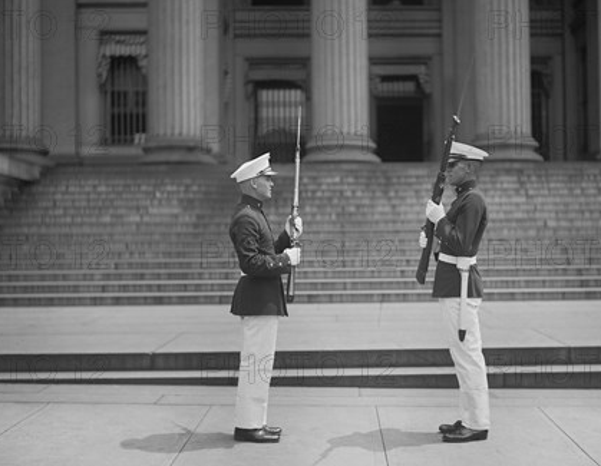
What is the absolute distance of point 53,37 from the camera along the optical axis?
2399 cm

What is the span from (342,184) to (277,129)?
9539 millimetres

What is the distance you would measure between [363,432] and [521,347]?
2.48m

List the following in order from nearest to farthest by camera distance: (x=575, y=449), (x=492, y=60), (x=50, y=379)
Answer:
1. (x=575, y=449)
2. (x=50, y=379)
3. (x=492, y=60)

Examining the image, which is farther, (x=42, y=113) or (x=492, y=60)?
(x=42, y=113)

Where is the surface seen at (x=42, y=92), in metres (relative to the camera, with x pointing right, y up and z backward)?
(-7.43, 4.05, -23.95)

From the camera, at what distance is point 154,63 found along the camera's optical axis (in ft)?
63.2

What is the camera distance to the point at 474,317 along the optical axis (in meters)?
5.42

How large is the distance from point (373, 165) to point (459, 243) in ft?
42.0

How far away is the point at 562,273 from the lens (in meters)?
13.0

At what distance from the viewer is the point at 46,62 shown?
2395cm

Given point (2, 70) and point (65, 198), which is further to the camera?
point (2, 70)

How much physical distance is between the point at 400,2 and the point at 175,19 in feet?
32.4

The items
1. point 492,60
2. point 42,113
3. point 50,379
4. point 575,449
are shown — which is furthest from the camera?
point 42,113

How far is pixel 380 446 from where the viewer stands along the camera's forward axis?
516 centimetres

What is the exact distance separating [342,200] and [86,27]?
12.1m

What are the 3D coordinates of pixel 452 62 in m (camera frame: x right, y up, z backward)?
(4.79, 5.38, -25.51)

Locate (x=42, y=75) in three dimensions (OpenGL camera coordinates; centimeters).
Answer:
(-743, 455, -2394)

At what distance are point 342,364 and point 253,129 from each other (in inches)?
752

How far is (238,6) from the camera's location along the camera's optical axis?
2577cm

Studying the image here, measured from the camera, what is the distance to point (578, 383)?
7059 mm

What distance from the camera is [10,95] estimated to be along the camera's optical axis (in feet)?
67.4
